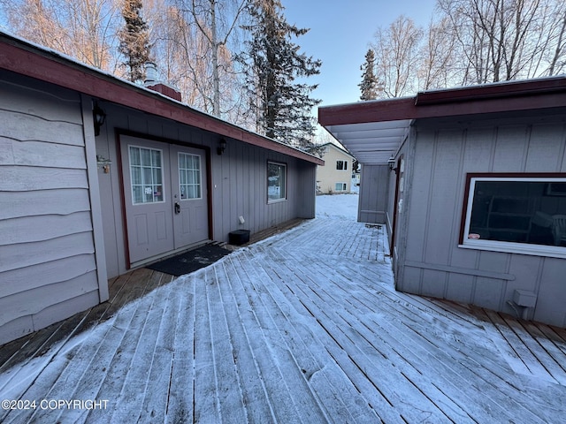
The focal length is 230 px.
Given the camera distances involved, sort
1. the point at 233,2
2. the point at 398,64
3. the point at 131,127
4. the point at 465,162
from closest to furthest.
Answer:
1. the point at 465,162
2. the point at 131,127
3. the point at 233,2
4. the point at 398,64

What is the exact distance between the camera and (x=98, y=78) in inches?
80.6

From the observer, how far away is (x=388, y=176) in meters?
7.25

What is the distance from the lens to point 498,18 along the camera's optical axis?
898cm

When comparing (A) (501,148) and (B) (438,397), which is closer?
(B) (438,397)

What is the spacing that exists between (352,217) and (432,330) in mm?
6725

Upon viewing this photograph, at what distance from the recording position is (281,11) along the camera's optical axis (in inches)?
396

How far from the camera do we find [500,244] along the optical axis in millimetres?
2486

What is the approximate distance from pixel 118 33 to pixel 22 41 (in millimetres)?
10890

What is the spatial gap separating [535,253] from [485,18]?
11.9 meters

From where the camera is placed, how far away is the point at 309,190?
849 cm

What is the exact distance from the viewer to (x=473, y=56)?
398 inches

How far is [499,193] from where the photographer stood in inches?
96.4

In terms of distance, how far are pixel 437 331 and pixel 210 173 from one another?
163 inches

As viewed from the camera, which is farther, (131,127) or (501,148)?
(131,127)

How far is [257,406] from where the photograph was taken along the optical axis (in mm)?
1379

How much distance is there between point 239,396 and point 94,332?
4.83ft

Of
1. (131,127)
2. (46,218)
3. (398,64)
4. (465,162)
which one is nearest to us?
(46,218)

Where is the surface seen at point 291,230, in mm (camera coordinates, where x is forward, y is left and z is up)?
(6418, -233, -526)

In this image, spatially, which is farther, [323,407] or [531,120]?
[531,120]

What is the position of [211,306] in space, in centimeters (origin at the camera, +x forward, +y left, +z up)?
(249, 76, -101)

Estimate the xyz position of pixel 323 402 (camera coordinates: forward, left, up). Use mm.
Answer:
(1412, -245, -1161)

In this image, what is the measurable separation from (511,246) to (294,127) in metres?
10.7
